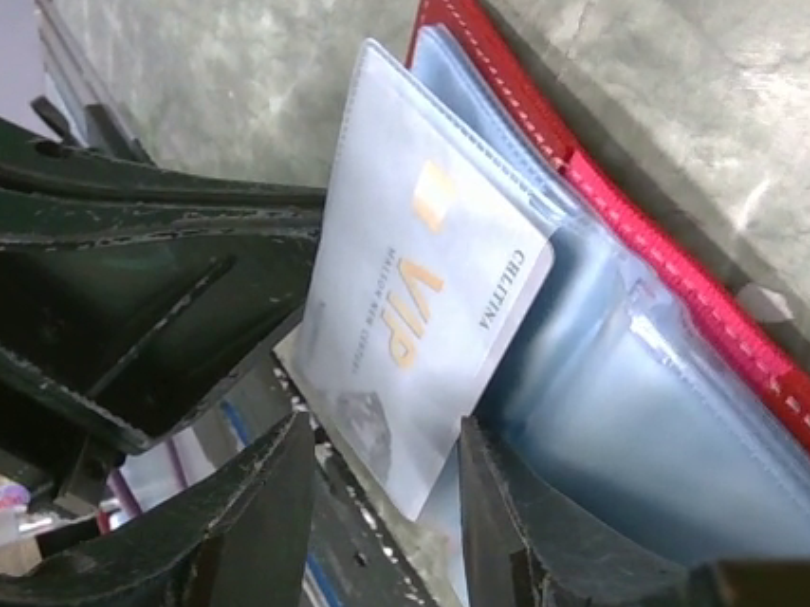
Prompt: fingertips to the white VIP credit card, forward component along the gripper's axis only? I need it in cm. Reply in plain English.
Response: The forward offset of the white VIP credit card from the gripper's fingertips along the gripper's pointing direction is 2 cm.

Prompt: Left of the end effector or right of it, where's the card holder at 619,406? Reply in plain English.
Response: Relative to my fingers, the card holder at 619,406 is on my right.

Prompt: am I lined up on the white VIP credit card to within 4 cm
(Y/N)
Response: Y

